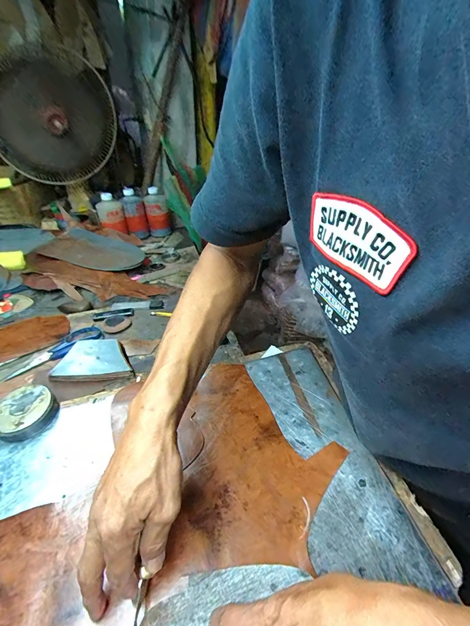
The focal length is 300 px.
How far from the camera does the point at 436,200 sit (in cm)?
15.1

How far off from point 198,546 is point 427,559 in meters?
0.21

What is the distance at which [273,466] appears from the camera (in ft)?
1.15

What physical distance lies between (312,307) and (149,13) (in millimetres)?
1344

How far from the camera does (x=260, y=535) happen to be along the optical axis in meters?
0.30

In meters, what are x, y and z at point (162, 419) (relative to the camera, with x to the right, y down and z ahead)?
(-0.064, 0.094, 0.267)

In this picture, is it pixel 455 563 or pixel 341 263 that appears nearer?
pixel 341 263

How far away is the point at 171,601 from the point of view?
0.27m

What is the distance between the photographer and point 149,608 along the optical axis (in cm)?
26.3

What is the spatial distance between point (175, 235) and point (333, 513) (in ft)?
3.01

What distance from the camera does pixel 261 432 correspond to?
0.38 m

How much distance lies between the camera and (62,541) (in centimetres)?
30.5

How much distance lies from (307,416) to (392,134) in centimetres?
33.0

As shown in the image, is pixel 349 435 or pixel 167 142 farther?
pixel 167 142

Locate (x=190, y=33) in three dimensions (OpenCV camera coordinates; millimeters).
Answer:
(-128, -804, 863)

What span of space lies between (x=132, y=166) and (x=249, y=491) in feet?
5.13

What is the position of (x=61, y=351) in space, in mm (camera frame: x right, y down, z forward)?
(-318, 70, 550)

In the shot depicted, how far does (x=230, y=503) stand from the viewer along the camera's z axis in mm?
323

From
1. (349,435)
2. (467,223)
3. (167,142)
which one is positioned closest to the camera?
(467,223)

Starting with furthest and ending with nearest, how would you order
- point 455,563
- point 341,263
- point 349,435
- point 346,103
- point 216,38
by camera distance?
point 216,38 > point 349,435 > point 455,563 > point 341,263 > point 346,103

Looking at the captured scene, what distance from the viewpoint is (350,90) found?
0.17 metres

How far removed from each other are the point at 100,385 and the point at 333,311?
0.41m

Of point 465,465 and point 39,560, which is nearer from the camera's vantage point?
point 465,465
